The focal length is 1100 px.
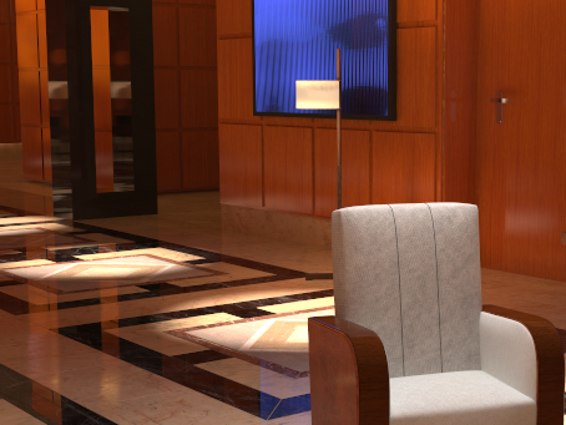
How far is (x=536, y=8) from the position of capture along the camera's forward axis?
25.7ft

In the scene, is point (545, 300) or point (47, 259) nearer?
point (545, 300)

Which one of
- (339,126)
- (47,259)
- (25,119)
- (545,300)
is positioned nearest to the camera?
(545,300)

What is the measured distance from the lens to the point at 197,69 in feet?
48.5

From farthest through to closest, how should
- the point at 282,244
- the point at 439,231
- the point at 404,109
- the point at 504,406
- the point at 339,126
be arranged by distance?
1. the point at 282,244
2. the point at 404,109
3. the point at 339,126
4. the point at 439,231
5. the point at 504,406

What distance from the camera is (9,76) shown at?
23335mm

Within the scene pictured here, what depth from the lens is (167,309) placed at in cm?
705

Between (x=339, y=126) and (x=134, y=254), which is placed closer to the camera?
(x=339, y=126)

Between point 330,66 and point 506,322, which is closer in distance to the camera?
point 506,322

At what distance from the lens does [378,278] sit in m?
3.87

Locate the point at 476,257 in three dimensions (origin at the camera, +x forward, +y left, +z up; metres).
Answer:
(3.99, -0.71, -0.16)

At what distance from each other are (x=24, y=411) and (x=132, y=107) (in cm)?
756

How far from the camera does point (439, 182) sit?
830cm

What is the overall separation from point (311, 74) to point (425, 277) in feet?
18.8

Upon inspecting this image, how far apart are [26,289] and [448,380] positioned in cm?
472

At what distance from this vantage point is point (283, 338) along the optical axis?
6.18m

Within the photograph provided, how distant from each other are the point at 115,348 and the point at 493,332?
107 inches

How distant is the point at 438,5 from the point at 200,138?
7.06m

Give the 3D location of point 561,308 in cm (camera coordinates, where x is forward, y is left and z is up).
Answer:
(685, -176, -61)

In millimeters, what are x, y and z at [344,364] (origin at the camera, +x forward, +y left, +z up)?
(3545, -199, -490)

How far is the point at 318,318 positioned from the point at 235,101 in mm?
6884

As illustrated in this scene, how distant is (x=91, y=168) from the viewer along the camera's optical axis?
11942mm

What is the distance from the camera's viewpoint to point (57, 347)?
20.0 ft
